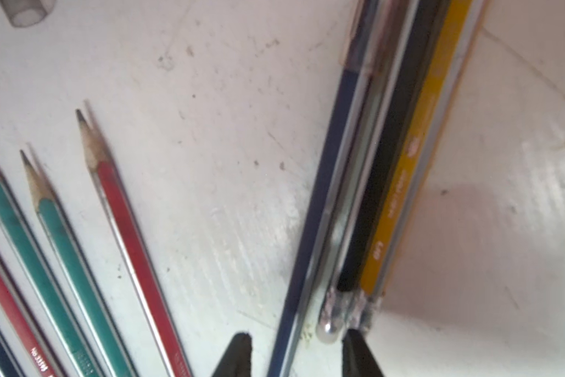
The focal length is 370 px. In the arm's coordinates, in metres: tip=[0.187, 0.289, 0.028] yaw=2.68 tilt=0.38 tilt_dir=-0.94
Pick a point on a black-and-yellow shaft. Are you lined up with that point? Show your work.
Black-and-yellow shaft: at (412, 154)
Where the gripper would land: (319, 311)
Offset right in the picture ≈ 0.022 m
Offset up in the picture ≈ 0.048 m
Picture right, in the arm's axes = (cos(yaw), sin(yaw)) = (cos(2.68), sin(2.68)) = (-0.895, 0.445)
Picture up, in the arm's axes = (-sin(yaw), cos(yaw)) = (-0.445, -0.895)
Move = offset right * picture right + offset up * picture up = 0.022 * (-0.895, 0.445) + 0.048 * (-0.445, -0.895) = (-0.041, -0.033) m
New position = tip + move = (0.187, 0.289) + (-0.041, -0.033) = (0.146, 0.256) m
Distance to move = sqrt((-0.041)^2 + (-0.033)^2) = 0.053 m
Lined up (within 0.02 m)? 0.053 >= 0.02, so no
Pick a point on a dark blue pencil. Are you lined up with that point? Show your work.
Dark blue pencil: at (309, 240)
Where the gripper would land: (319, 311)
Offset right in the picture ≈ -0.003 m
Offset up in the picture ≈ 0.022 m
Picture right, in the arm's axes = (cos(yaw), sin(yaw)) = (cos(2.68), sin(2.68)) = (-0.895, 0.445)
Picture up, in the arm's axes = (-sin(yaw), cos(yaw)) = (-0.445, -0.895)
Move = offset right * picture right + offset up * picture up = -0.003 * (-0.895, 0.445) + 0.022 * (-0.445, -0.895) = (-0.007, -0.021) m
New position = tip + move = (0.187, 0.289) + (-0.007, -0.021) = (0.180, 0.268) m
Distance to move = sqrt((-0.007)^2 + (-0.021)^2) = 0.022 m
Lined up (within 0.02 m)? 0.022 >= 0.02, so no
